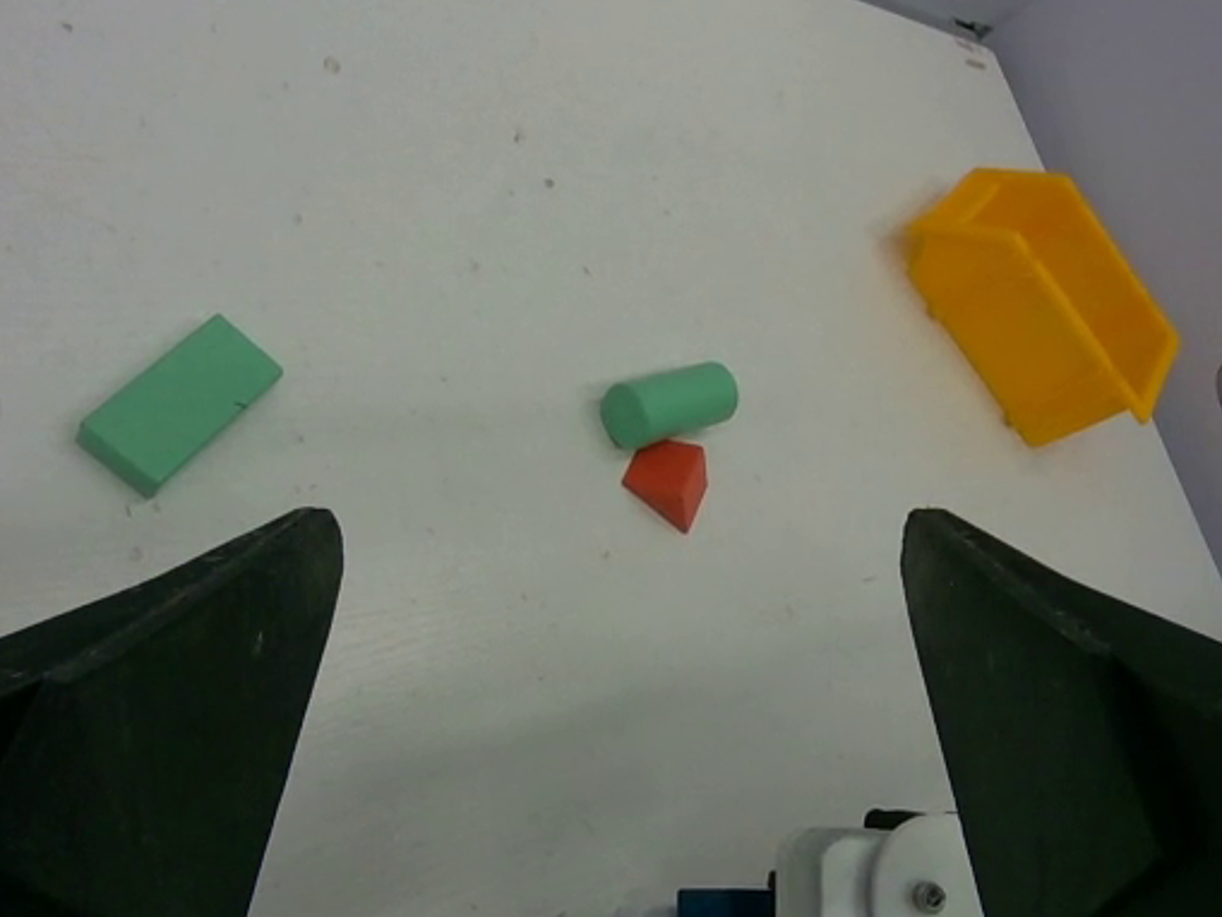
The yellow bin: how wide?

186 millimetres.

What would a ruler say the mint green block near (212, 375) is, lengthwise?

59 millimetres.

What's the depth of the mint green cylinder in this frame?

398 millimetres.

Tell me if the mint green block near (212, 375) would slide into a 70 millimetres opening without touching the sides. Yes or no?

Yes.

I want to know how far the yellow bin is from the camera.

571 millimetres.

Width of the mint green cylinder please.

28 millimetres.

